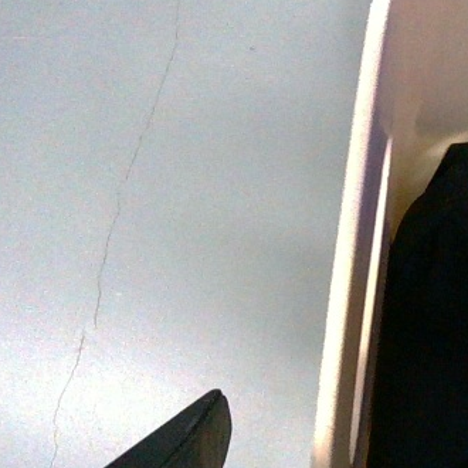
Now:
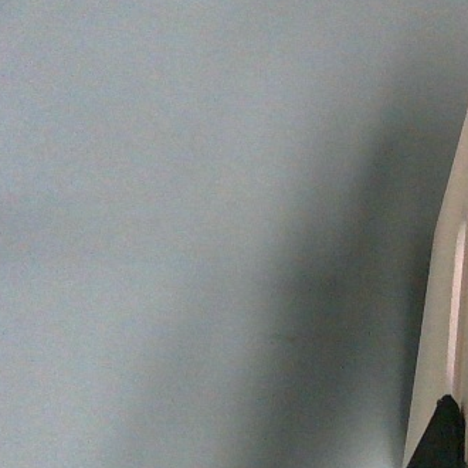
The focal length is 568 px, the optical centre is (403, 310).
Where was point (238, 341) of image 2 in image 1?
[247, 270]
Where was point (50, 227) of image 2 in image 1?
[41, 138]
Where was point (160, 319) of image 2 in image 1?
[163, 244]
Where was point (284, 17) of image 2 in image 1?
out of view
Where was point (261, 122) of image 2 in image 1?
[277, 34]
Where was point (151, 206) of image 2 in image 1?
[154, 120]
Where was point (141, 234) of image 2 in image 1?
[142, 151]
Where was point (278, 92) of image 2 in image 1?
[296, 2]
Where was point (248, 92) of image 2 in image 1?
[264, 1]
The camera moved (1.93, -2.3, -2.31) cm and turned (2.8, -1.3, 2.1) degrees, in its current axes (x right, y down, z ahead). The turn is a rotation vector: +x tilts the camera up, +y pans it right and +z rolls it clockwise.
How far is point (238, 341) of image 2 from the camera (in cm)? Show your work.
In image 1: (247, 270)
Lens distortion: small
With the camera's turn undone = (247, 270) rotated by (-2.8, 1.3, -2.1) degrees = (260, 303)
Disparity in y = 303 - 341 = -38 px
Pixels from centre = 303 - 310 = -7 px
Depth = (focal length * move down - pixels from centre * move ahead) / disparity = (568 * (-2.3) - (-7) * (-2.31)) / (-38) = (-1306.4 - 16.17) / (-38) = -1322.57 / (-38) = 34.8 cm
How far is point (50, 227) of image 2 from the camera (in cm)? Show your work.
In image 1: (41, 138)
Lens distortion: small
With the camera's turn undone = (41, 138) rotated by (-2.8, 1.3, -2.1) degrees = (58, 183)
Disparity in y = 183 - 227 = -44 px
Pixels from centre = 183 - 310 = -127 px
Depth = (focal length * move down - pixels from centre * move ahead) / disparity = (568 * (-2.3) - (-127) * (-2.31)) / (-44) = (-1306.4 - 293.37) / (-44) = -1599.77 / (-44) = 36.4 cm
